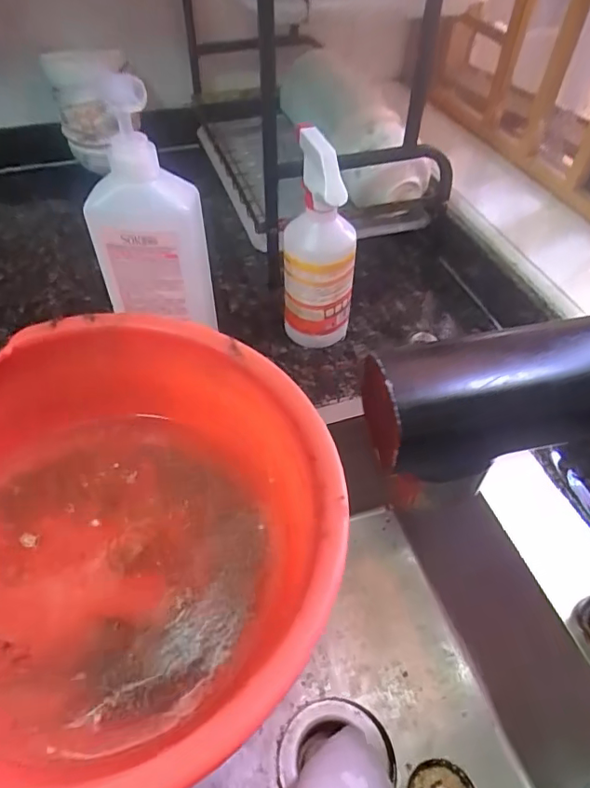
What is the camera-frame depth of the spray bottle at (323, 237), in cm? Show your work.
Edges: (315, 127), (315, 348)
Physical size parallel to the image plane ≈ 21.8 cm
Size in the image = 348 - 127 = 221 px
Focal length ≈ 530 px
Distance = focal length · physical size / size in the image = 530 · 21.8 / 221 = 52.3 cm
